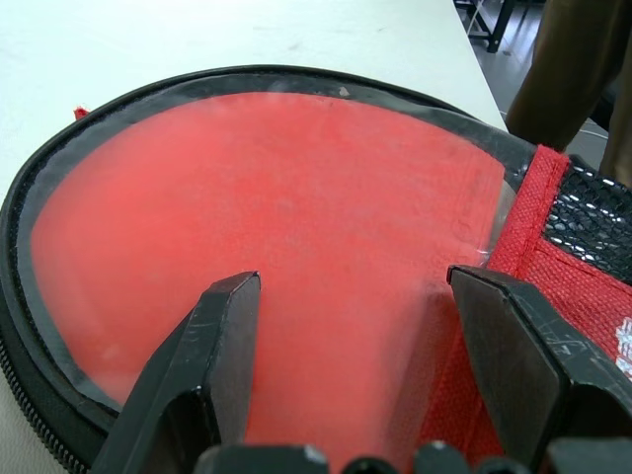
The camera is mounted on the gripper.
- distance camera to the spot at pixel (x=126, y=230): 122 millimeters
- the spot at pixel (x=492, y=206) camera depth: 140 millimeters
- the spot at pixel (x=254, y=295) distance to camera: 97 millimeters
